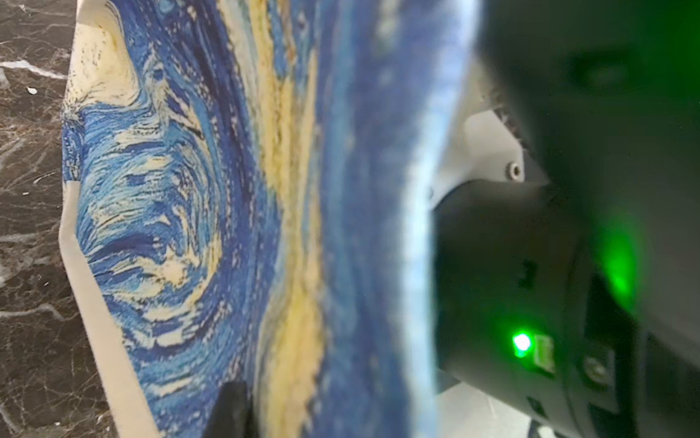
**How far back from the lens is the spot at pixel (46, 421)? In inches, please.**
7.8 in or so.

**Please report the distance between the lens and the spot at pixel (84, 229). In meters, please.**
I'd say 0.205 m.

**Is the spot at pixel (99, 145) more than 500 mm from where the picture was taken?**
no

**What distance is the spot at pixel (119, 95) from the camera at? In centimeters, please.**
Its depth is about 18.2 cm.

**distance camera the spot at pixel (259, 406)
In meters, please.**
The depth is 0.082 m.

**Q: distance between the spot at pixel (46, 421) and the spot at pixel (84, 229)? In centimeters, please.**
That's roughly 9.3 cm.

